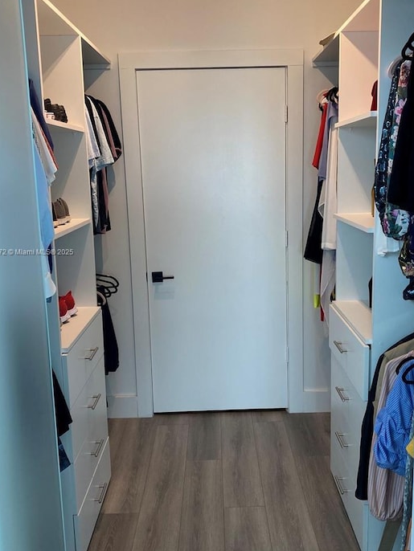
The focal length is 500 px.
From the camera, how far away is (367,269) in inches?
93.3

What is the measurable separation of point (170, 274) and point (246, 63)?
1.33m

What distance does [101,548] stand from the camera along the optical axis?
2157mm

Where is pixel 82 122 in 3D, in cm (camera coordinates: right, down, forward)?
(-57, -71, 227)

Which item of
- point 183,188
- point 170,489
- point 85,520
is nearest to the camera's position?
point 85,520

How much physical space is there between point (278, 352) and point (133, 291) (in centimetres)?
100

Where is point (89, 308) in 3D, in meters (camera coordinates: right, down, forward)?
(-0.56, 0.15, 2.40)

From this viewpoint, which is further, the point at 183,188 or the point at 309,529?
the point at 183,188

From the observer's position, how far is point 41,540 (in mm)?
1060

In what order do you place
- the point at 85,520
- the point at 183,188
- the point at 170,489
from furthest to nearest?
the point at 183,188, the point at 170,489, the point at 85,520

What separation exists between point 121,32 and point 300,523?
2707mm

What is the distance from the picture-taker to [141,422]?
3.19m

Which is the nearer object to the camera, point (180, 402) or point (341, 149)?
point (341, 149)

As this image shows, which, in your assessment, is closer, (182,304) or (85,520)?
(85,520)

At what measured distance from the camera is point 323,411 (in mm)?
3209

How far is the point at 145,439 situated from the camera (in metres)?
2.99

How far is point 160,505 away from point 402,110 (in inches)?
79.6

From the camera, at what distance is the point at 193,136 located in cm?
291

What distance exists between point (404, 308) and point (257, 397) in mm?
1582

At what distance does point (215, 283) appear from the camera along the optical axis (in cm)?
309

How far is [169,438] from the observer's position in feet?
9.85

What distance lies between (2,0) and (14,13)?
4 centimetres

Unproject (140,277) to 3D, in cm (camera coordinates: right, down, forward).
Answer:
(-41, 1, 307)
